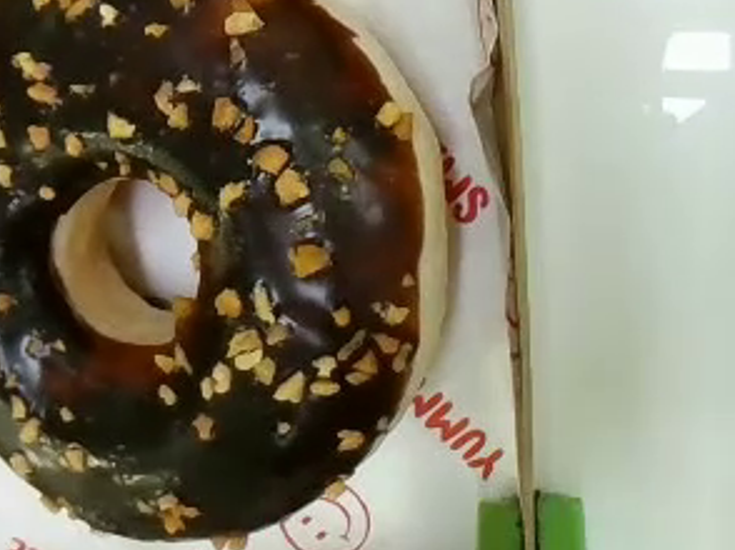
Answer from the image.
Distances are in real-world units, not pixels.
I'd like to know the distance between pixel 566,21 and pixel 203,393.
0.074 m.
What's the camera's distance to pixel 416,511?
0.158 m.
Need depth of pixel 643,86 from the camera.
0.127 m.
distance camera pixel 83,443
0.126 m.
